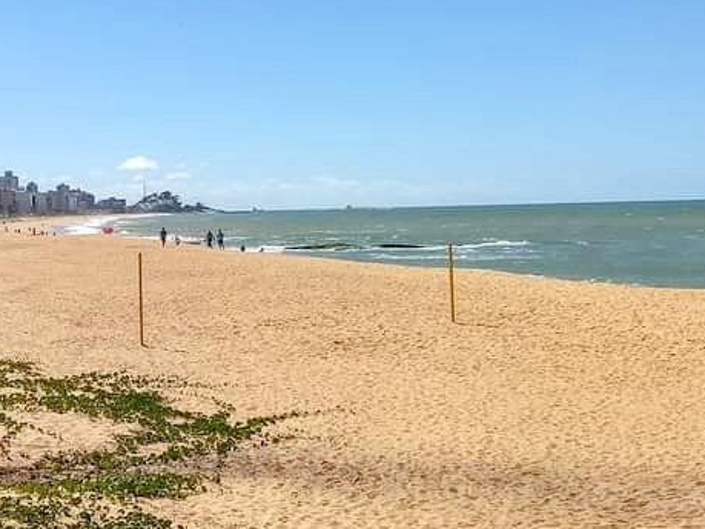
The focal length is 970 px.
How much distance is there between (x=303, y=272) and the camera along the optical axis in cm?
5041

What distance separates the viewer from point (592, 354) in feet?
85.5

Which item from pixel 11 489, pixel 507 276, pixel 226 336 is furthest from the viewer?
pixel 507 276

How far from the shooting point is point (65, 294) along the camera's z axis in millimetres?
38333

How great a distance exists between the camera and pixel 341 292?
130 ft

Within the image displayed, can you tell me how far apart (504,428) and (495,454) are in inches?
73.4

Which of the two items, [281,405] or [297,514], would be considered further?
[281,405]

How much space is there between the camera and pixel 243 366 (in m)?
23.3

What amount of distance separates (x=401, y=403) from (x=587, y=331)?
37.2 ft

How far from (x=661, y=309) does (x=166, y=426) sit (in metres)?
22.1

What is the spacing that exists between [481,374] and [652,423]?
4.81 m

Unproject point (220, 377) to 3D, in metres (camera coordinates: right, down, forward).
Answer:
(-3.00, 2.54, 21.74)

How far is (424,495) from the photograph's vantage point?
13.9m

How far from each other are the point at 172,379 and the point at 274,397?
2536 millimetres

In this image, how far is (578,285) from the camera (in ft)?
145

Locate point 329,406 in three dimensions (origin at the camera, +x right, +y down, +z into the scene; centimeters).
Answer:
(-52, 275, 1925)

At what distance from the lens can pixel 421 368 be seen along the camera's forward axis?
2375 centimetres

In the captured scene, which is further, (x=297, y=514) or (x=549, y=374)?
(x=549, y=374)

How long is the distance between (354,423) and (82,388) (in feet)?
17.9

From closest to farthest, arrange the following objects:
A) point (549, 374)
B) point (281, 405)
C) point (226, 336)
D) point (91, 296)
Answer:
point (281, 405)
point (549, 374)
point (226, 336)
point (91, 296)

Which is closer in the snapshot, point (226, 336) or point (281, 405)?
point (281, 405)

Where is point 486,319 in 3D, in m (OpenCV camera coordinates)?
(4.08, 1.70, 32.20)

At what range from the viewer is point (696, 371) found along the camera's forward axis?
2413 centimetres
